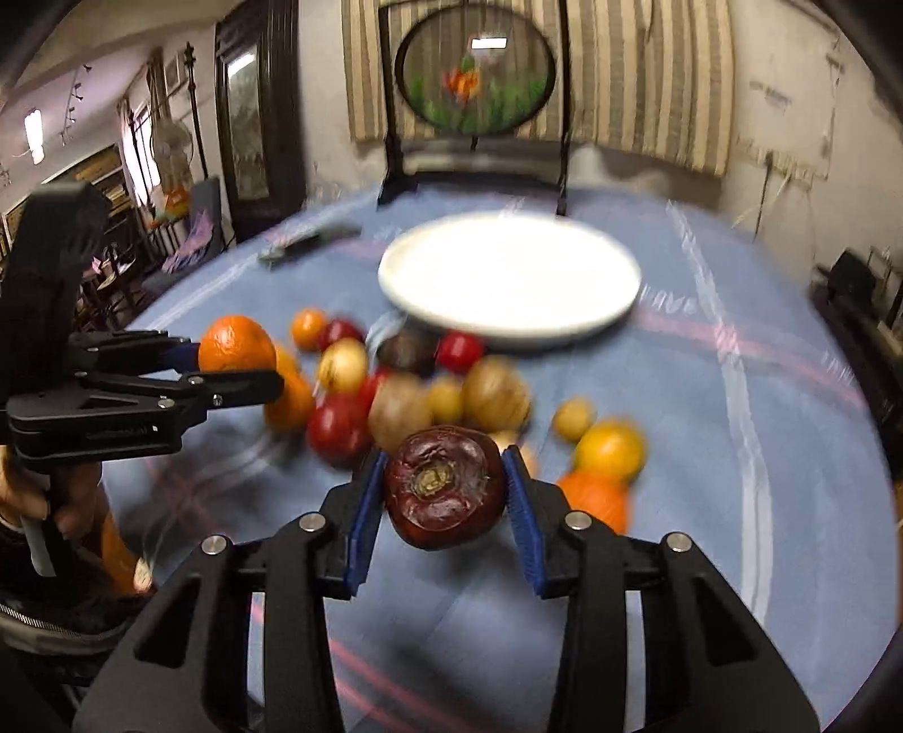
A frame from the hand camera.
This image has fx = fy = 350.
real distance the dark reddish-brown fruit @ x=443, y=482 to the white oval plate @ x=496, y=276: 11.3 inches
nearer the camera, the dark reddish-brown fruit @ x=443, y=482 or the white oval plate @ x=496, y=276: The dark reddish-brown fruit
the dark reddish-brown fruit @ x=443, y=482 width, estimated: 1.5 inches
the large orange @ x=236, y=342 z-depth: 5.7 inches
